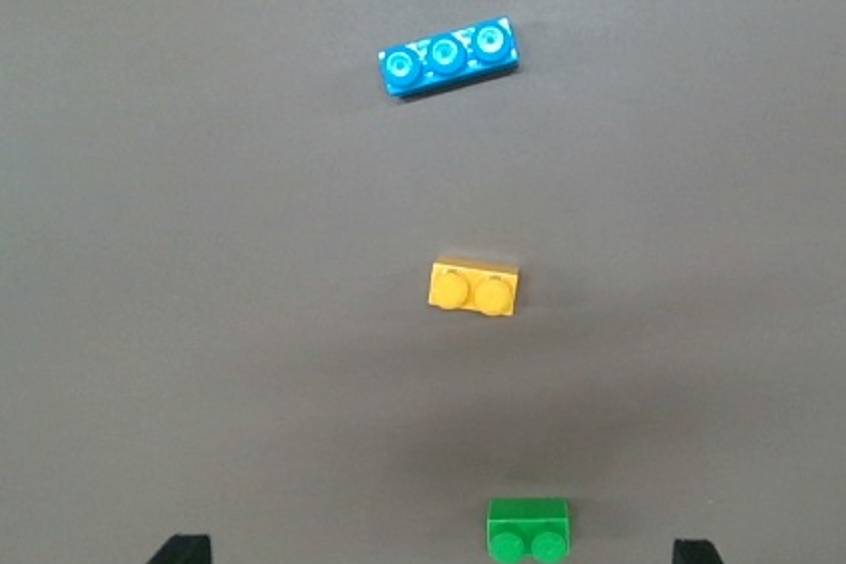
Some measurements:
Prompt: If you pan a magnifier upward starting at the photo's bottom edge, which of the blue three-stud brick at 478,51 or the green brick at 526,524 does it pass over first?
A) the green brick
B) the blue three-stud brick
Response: A

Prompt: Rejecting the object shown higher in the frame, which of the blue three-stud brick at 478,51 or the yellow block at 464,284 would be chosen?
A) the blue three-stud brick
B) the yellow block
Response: B

